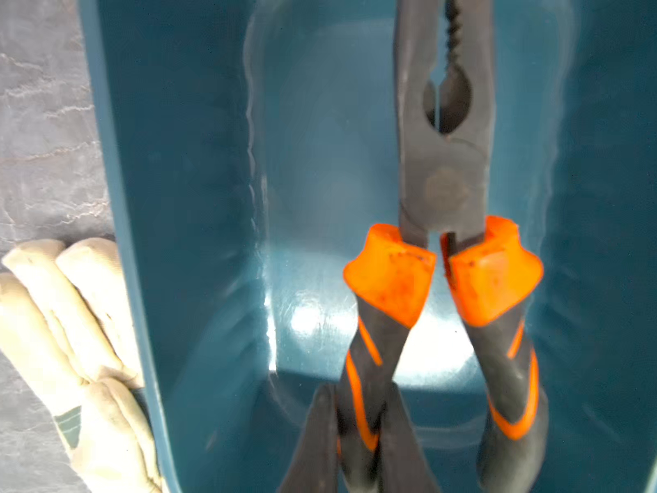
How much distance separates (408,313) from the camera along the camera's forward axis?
6.4 centimetres

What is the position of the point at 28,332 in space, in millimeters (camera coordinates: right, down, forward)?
(-180, 48, 182)

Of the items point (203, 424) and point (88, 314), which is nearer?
point (203, 424)

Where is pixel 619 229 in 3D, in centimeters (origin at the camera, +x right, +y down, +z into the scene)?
(10.0, -0.6, 8.7)

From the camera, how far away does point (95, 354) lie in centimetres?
17.8

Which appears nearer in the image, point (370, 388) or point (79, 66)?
point (370, 388)

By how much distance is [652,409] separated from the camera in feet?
0.248

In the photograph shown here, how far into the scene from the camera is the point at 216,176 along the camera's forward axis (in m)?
0.120

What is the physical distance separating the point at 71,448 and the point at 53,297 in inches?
4.07

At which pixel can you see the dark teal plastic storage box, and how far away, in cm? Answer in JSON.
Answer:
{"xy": [189, 213], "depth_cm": 10.8}

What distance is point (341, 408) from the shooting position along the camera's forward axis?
0.077m

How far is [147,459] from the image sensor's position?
0.196 metres

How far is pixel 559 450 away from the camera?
111mm

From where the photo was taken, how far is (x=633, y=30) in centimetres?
8.1

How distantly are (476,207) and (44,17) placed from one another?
0.219 metres

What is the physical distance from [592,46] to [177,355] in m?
0.187

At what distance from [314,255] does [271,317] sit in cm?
4.4

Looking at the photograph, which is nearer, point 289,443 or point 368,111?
point 368,111
